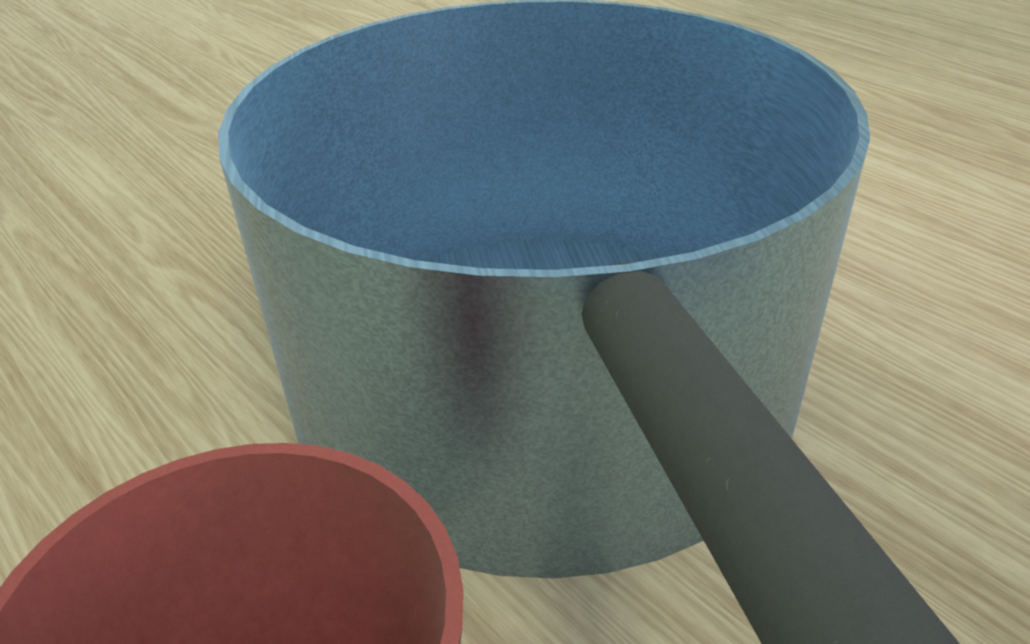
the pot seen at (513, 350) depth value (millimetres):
224
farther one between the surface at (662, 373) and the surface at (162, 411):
surface at (162, 411)
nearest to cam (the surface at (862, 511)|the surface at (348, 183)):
surface at (862, 511)
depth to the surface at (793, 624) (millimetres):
118
